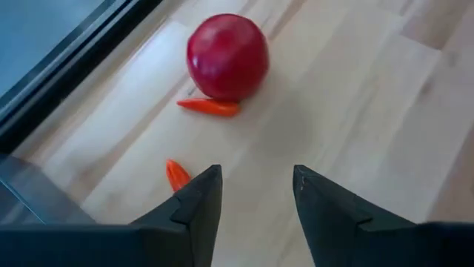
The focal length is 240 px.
### Trimming the image from the top edge downward, which of the red tomato at (227, 55) or the thin orange carrot stays visible longer?
the thin orange carrot

### Which is nearer to bumping into the bottom border of the picture: the red tomato at (227, 55) or the thin orange carrot?
the thin orange carrot

